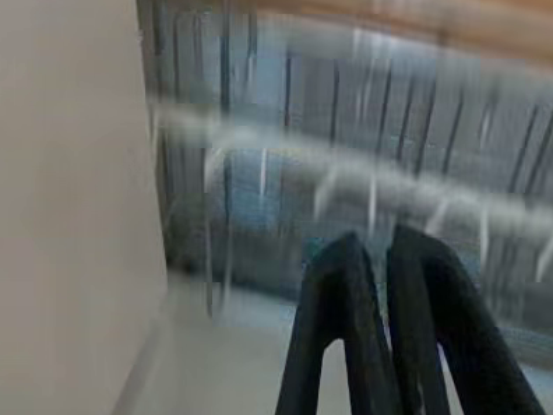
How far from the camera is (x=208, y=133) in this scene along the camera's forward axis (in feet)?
1.808

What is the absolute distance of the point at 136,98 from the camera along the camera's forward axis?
41.7 cm

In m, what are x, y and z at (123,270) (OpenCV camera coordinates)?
(-0.075, 0.032, 0.452)

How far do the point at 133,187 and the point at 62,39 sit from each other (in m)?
0.126

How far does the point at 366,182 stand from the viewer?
550 mm

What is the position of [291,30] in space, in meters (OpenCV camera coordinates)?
(0.009, -0.102, 0.544)

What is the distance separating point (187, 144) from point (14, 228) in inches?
10.02

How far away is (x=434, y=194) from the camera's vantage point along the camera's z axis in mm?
548

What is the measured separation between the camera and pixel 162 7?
0.561 metres

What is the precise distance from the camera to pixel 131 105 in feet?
1.343

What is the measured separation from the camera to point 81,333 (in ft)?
1.338

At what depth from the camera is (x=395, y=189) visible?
0.553m

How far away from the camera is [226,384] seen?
2.620ft

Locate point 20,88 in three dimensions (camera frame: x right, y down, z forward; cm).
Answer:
(-8.2, -3.7, 29.8)
